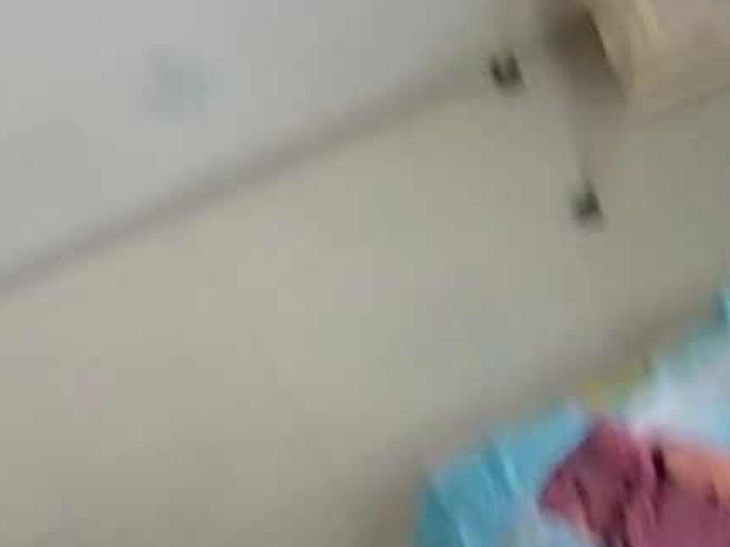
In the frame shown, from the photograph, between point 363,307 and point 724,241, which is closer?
point 724,241

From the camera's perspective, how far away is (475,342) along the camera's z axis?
1.853 metres

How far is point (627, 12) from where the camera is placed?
4.763ft

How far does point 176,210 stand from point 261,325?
0.228 m

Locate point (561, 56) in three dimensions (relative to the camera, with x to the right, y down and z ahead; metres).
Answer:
(0.337, -0.366, 1.786)

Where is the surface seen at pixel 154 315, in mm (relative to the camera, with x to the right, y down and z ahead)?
(-333, 70, 1656)

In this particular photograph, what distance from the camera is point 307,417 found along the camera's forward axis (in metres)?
1.717

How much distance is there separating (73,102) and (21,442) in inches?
21.51

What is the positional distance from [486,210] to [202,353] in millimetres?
575

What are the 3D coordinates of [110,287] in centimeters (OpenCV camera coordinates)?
(-39.3, 2.4, 162.3)

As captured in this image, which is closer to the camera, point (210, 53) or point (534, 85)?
point (210, 53)

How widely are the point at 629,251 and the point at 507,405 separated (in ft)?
1.201

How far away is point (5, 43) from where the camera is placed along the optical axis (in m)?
1.399

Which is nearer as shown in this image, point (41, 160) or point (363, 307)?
point (41, 160)

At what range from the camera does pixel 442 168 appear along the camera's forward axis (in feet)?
6.106

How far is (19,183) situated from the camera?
150.1cm

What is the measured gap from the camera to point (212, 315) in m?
1.670

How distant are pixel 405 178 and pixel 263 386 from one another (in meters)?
0.457

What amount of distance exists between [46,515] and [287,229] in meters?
0.605

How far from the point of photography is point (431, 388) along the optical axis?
1807 millimetres

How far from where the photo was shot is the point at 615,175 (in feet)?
5.391
